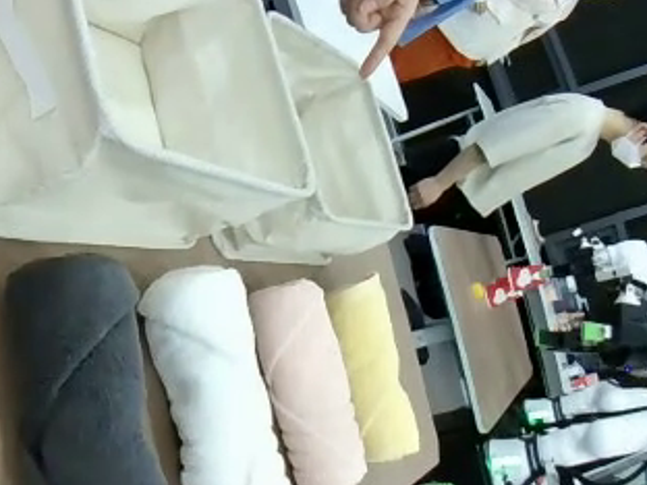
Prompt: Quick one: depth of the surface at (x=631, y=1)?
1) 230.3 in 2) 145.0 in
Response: 2)

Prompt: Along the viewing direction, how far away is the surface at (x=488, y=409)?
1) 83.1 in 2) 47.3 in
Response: 1)

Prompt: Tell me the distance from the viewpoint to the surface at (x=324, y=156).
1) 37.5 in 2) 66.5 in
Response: 1)

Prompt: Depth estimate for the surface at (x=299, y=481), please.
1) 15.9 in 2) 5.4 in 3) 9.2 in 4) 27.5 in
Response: 4)

